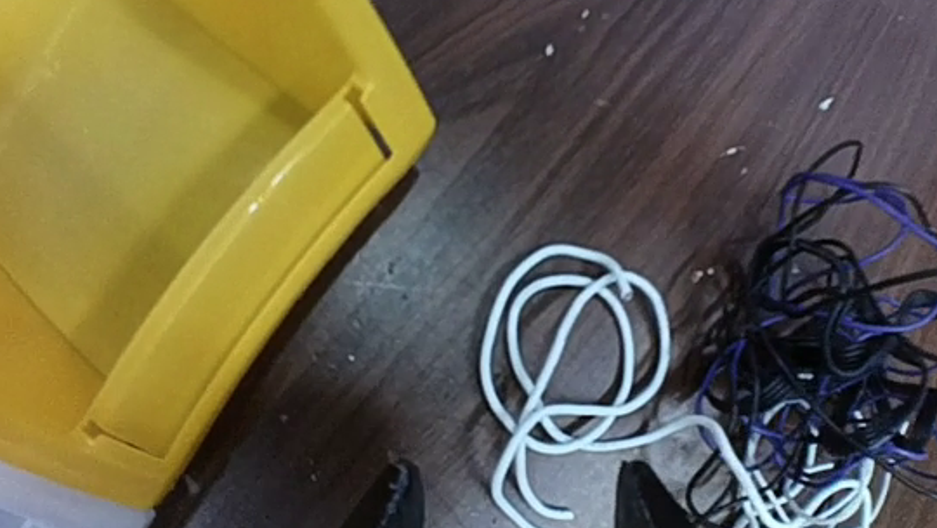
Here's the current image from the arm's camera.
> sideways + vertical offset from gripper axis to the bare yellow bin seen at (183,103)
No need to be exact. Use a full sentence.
Relative to where the gripper currently aims, the bare yellow bin lies 101 mm left and 45 mm up.
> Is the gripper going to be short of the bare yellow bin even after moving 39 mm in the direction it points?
yes
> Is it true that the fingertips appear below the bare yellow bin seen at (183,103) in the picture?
Yes.
